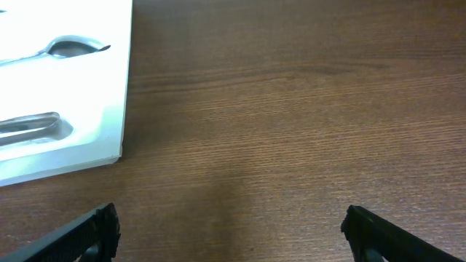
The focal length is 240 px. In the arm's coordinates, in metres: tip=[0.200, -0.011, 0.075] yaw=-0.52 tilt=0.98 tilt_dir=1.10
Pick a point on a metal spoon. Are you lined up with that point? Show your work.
Metal spoon: at (67, 46)
Going straight down, the gripper lands at: (240, 243)
Offset right in the picture ≈ -0.202 m
Offset up in the picture ≈ 0.207 m
Picture right, in the arm's axes = (cos(yaw), sin(yaw)) = (cos(-0.52), sin(-0.52)) = (0.868, -0.497)
Picture up, in the arm's axes = (-sin(yaw), cos(yaw)) = (0.497, 0.868)
Move = offset right · picture right + offset up · picture up = -0.202 · (0.868, -0.497) + 0.207 · (0.497, 0.868) = (-0.072, 0.280) m
Goal = tip + move = (0.200, -0.011) + (-0.072, 0.280) = (0.128, 0.269) m
Length of the move = √((-0.072)² + 0.280²) = 0.289 m
Lined up (within 0.02 m)? 0.289 ≥ 0.02, so no
